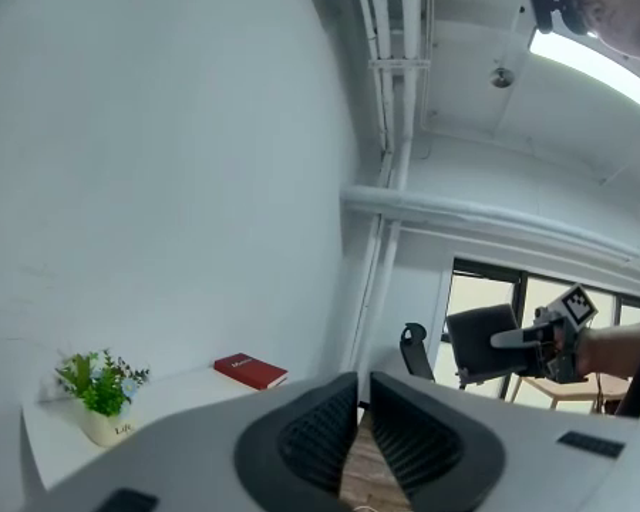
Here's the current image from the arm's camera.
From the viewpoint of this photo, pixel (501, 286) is 1.87 m away.
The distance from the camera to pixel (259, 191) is 0.95 m.
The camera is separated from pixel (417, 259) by 1.99 m.
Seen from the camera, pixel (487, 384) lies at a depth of 1.68 m.
